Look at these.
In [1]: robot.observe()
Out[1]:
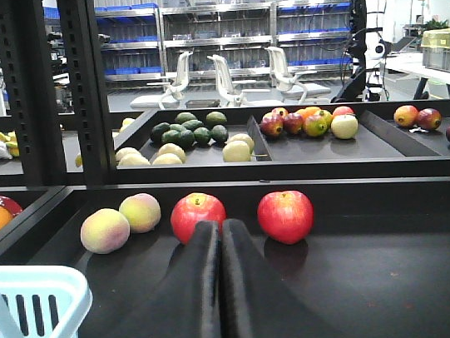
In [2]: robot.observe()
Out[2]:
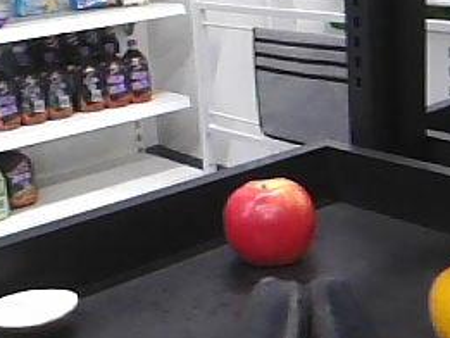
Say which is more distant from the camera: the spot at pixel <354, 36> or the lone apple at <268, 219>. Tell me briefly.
My answer is the spot at pixel <354, 36>.
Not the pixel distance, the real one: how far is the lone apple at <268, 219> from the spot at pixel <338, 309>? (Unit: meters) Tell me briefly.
Approximately 0.747 meters.
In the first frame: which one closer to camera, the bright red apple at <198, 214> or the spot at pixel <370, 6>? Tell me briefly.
The bright red apple at <198, 214> is the nearer one.
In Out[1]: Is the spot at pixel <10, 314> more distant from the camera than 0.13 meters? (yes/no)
Yes
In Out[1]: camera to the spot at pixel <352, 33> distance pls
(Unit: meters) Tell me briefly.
2.341 meters, roughly.
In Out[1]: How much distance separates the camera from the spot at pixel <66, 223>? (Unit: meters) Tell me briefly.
The camera is 0.794 meters from the spot at pixel <66, 223>.
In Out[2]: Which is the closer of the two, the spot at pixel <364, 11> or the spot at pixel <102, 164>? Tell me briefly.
Looks like the spot at pixel <364, 11>.
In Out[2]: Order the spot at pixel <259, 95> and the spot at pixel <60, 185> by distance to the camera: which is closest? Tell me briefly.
the spot at pixel <259, 95>
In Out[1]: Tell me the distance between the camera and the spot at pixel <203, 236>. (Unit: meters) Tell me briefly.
That's 0.104 meters.
